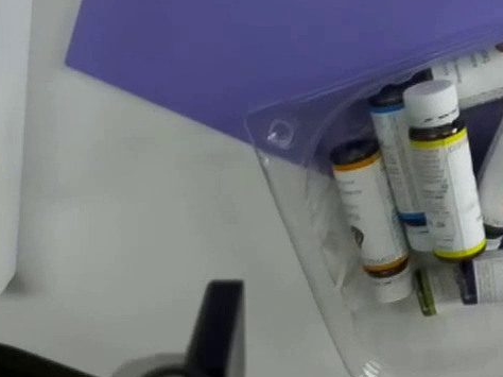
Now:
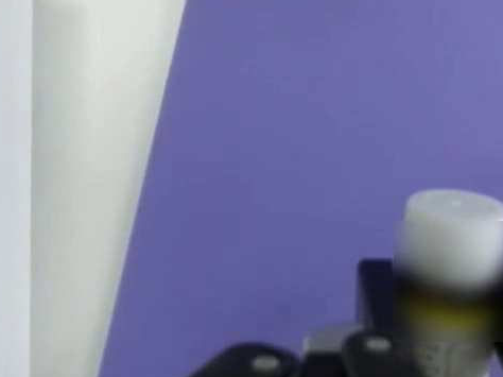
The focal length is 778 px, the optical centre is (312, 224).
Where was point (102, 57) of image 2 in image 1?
out of view
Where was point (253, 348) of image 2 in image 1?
on the gripper
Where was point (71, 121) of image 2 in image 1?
out of view
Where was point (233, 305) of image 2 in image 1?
out of view
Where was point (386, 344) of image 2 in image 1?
on the gripper
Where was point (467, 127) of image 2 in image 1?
out of view
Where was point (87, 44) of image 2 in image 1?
out of view
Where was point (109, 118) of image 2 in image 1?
out of view
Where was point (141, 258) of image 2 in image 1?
out of view
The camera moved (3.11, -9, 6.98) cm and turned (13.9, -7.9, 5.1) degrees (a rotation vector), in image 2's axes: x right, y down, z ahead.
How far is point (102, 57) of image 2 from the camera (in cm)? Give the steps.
In image 1: out of view, so can't triangulate
Depth by eye ≈ 27.3 cm
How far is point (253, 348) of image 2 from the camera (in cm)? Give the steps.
In image 1: it moves with the camera, so can't triangulate
Depth by eye ≈ 12.2 cm
